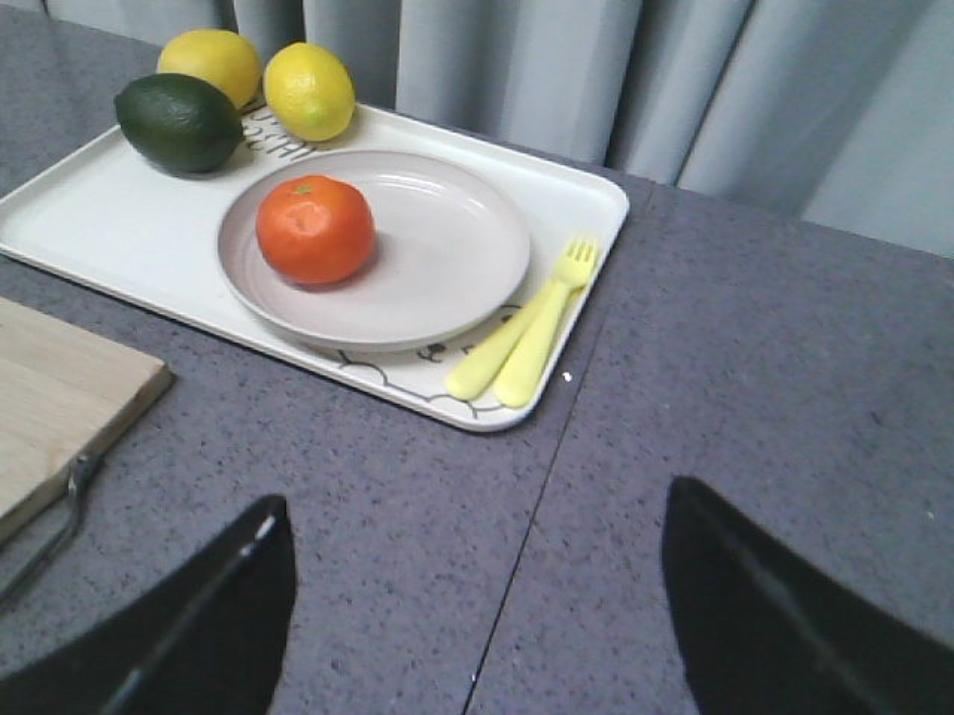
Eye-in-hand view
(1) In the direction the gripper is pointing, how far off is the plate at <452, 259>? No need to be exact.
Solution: Around 0.40 m forward.
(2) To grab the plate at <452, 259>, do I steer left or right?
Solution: Pretty sure it's left.
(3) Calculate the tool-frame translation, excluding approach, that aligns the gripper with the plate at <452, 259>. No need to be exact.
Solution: It's 0.02 m left and 0.05 m down in the gripper's frame.
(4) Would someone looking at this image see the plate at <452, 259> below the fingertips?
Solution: No.
